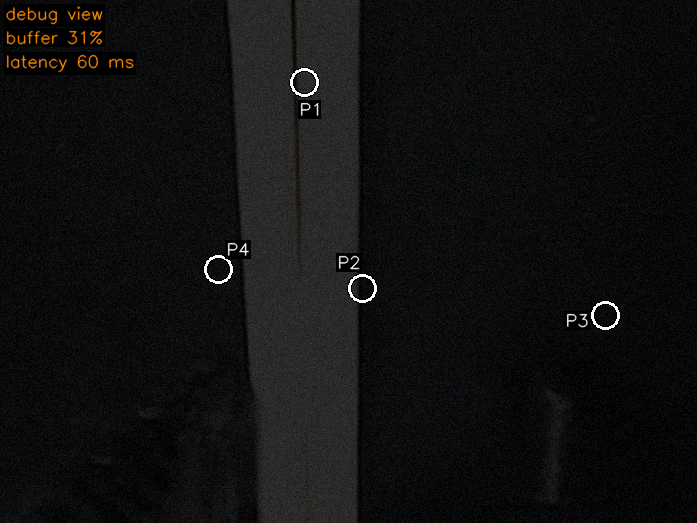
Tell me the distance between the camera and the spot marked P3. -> 4.4 in.
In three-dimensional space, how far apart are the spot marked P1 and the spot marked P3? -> 1.6 in.
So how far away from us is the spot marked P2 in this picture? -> 4.5 in.
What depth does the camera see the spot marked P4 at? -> 4.5 in.
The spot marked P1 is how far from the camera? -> 4.2 in.
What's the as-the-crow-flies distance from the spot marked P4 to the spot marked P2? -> 0.6 in.
